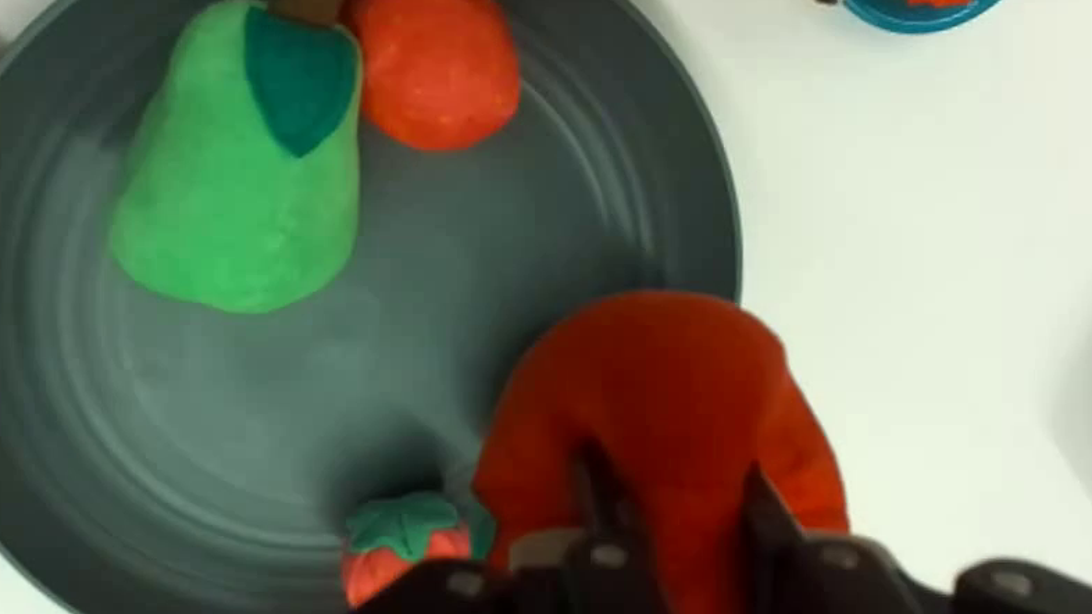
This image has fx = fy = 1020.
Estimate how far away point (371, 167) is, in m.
0.32
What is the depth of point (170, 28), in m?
0.28
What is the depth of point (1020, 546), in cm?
49.6
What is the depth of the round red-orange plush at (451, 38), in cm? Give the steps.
Actual span ≈ 4.0 cm
Edge pixels: (362, 55), (507, 29)
Span in the image = √((507 − 362)² + (55 − 29)²) = 147 px
Distance from the camera = focal length × actual span / span in the image = 1020 × 4.0 / 147 = 27.8 cm
